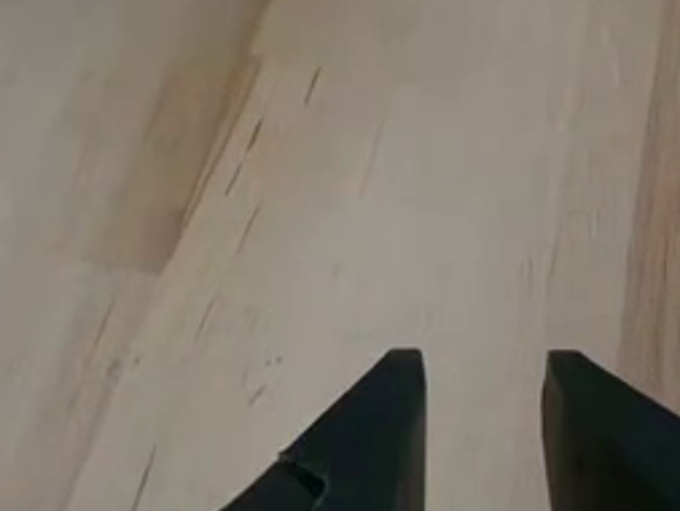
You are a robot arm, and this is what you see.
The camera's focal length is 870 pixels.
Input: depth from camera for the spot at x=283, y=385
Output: The z-distance from the camera to the spot at x=283, y=385 is 0.201 metres.
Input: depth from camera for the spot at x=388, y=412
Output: The z-distance from the camera to the spot at x=388, y=412 is 0.085 metres.
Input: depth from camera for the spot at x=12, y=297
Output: The z-distance from the camera to the spot at x=12, y=297 is 0.217 metres.
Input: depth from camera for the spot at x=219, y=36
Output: The z-distance from the camera to the spot at x=219, y=36 is 0.254 metres.
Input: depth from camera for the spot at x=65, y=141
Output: The z-distance from the camera to the spot at x=65, y=141 is 0.239 metres.
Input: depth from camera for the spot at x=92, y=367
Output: The z-distance from the camera to the spot at x=92, y=367 is 0.207 metres.
